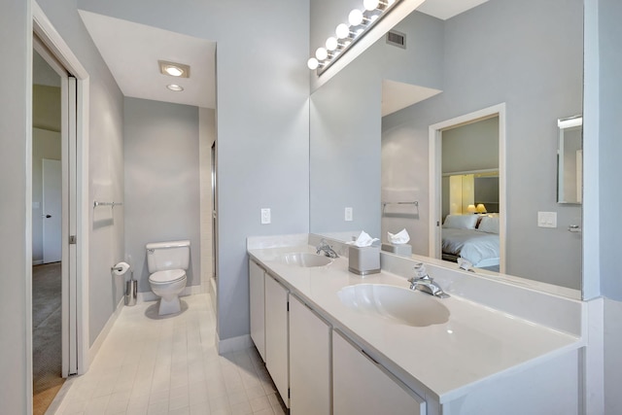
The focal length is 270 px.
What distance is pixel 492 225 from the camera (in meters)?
1.01

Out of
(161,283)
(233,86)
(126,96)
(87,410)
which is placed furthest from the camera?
(126,96)

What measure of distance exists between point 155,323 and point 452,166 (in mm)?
2816

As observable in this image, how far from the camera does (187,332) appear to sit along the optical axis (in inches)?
94.7

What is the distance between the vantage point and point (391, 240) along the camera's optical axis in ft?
4.69

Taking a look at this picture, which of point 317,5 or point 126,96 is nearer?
point 317,5

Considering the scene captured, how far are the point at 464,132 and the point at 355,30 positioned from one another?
3.58 feet

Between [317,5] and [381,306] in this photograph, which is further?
[317,5]

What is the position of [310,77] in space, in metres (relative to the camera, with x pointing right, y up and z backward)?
(0.00, 1.09, -2.30)

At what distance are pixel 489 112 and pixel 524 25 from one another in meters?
0.28

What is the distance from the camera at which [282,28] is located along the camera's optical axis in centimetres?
222

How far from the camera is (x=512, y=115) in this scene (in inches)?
37.1

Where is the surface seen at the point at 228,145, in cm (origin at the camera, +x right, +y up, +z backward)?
(-62, 47, -206)

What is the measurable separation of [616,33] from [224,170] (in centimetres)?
199

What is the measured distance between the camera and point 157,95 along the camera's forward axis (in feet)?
10.0

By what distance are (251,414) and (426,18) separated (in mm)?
2173

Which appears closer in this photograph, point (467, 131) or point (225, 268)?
point (467, 131)

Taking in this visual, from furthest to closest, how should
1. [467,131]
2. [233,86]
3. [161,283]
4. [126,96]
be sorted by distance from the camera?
[126,96]
[161,283]
[233,86]
[467,131]

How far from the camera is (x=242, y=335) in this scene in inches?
84.4

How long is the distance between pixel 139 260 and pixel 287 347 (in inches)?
101

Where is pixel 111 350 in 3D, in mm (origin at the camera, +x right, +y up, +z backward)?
(-1538, -1100, -2111)

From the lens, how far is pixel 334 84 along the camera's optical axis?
2.07m

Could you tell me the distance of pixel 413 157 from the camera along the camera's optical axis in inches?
54.1
